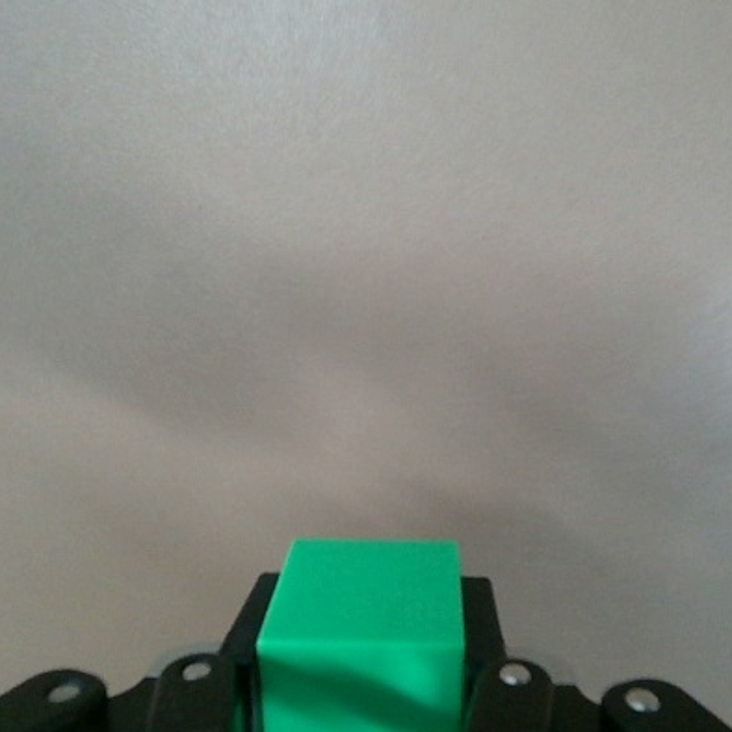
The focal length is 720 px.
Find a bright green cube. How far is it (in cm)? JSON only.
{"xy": [361, 690], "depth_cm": 11.7}
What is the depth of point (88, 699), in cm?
10.8
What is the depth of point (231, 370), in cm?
23.4
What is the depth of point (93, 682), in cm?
11.3
